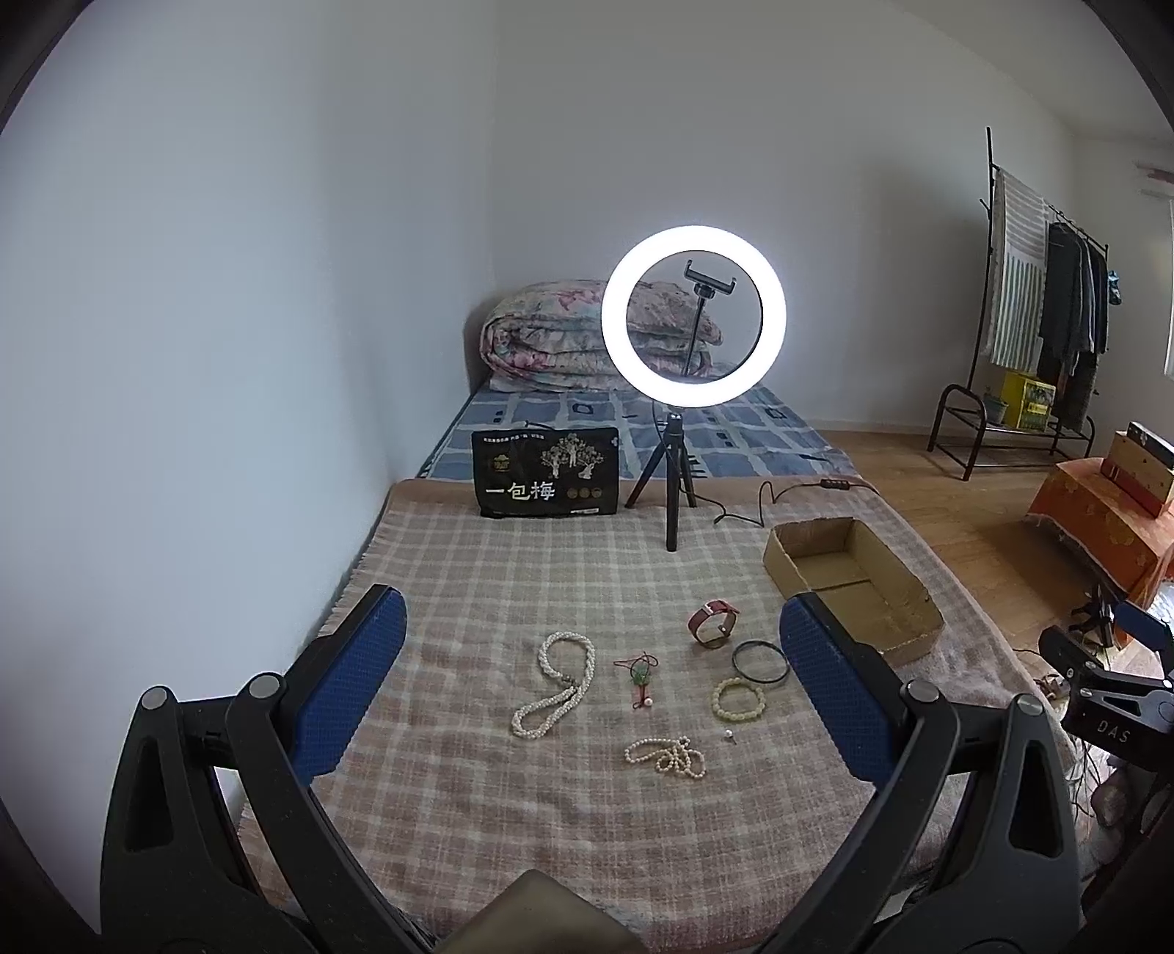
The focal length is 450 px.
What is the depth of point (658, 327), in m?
1.309
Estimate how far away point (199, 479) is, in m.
0.306
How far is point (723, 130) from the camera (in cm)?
141.3
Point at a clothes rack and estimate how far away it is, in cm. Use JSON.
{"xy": [972, 415], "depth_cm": 162.3}
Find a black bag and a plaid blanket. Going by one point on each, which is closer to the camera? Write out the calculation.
Black bag: at (527, 472), depth ≈ 72.9 cm
Plaid blanket: at (446, 806), depth ≈ 31.3 cm
Compare the depths: 31.3 < 72.9
Closer to the camera: plaid blanket
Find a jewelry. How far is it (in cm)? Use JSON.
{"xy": [577, 687], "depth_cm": 44.8}
